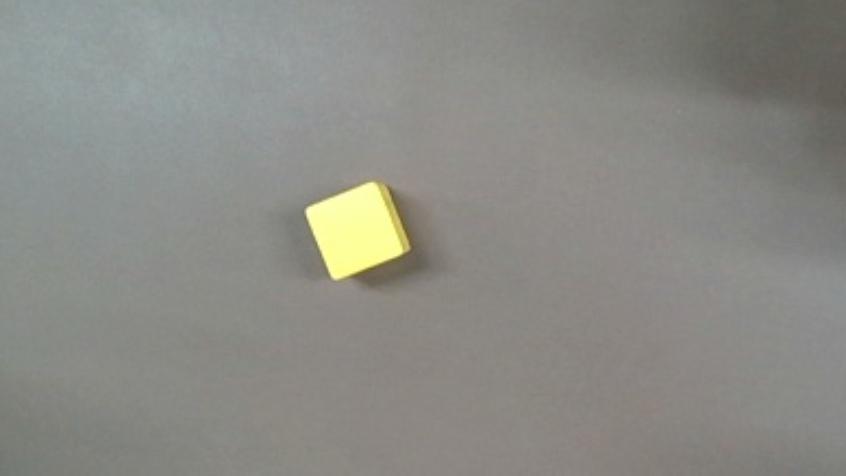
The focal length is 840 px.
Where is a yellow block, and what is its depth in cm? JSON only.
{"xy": [357, 229], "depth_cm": 52.9}
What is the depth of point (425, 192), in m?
0.574
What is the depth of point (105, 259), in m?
0.585
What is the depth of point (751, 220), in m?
0.571
